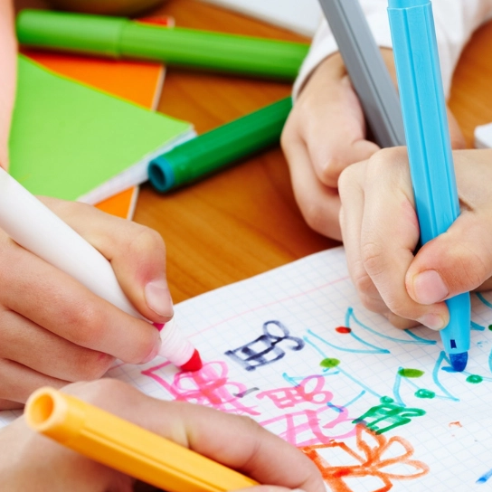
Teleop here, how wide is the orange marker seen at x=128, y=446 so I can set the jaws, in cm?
about 1.5 centimetres
